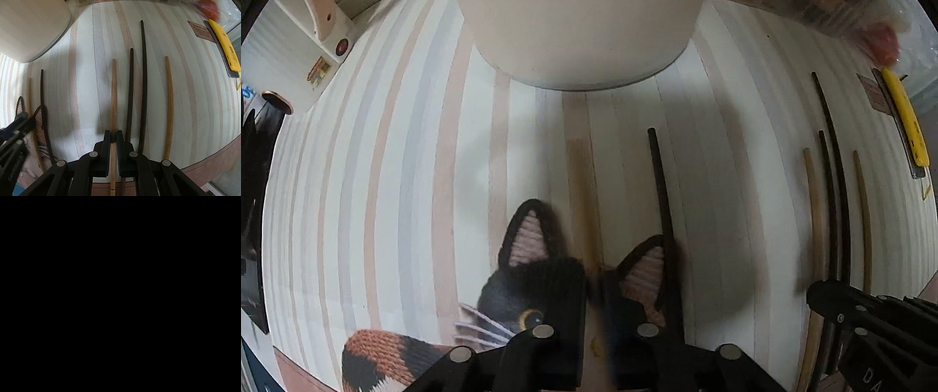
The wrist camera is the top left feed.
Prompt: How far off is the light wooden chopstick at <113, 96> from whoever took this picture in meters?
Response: ~0.14 metres

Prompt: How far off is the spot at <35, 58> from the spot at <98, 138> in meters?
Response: ~0.19 metres

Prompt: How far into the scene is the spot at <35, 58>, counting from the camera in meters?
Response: ~0.15 metres

